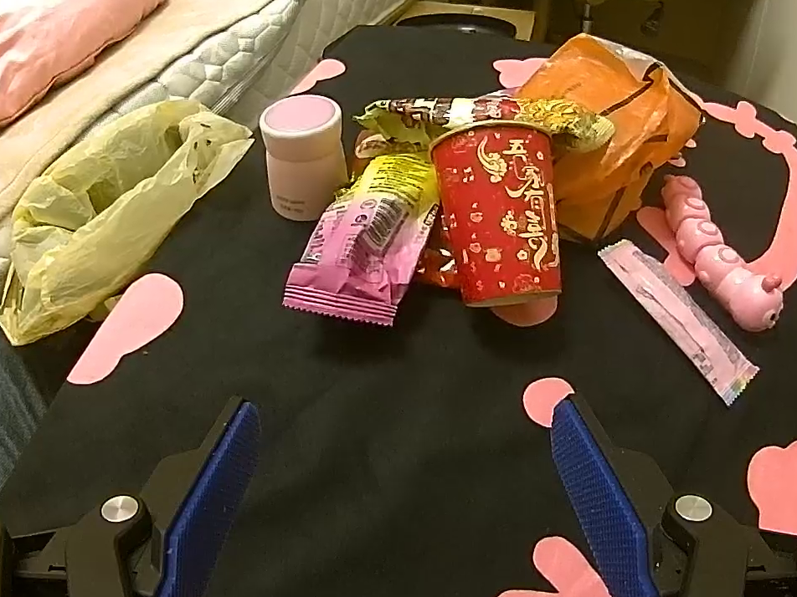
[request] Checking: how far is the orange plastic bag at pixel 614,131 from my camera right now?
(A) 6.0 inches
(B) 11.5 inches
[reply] B
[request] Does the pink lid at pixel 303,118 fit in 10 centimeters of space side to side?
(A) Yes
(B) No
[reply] A
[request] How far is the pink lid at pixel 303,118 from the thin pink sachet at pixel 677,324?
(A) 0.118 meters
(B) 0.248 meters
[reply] B
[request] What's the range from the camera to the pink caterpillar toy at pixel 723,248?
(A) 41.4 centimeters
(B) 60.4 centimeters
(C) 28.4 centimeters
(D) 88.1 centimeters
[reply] C
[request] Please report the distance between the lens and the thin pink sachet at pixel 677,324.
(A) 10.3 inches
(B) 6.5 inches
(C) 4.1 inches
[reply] A
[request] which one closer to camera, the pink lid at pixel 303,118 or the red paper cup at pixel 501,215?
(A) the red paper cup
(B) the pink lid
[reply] A
